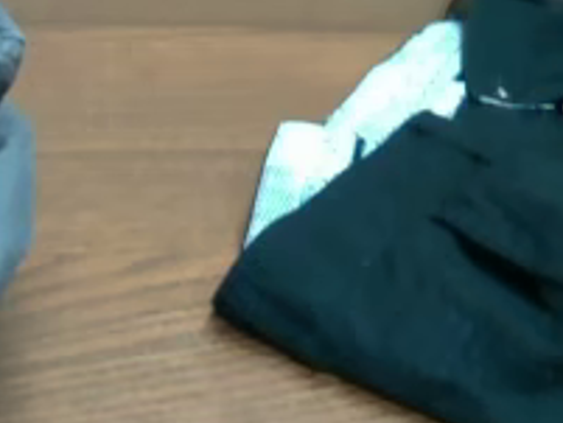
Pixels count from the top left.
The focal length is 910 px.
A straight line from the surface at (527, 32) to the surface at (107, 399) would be 39.8 centimetres long.
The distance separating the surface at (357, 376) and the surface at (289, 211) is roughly 8.1 centimetres.
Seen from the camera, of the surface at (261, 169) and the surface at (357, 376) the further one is the surface at (261, 169).
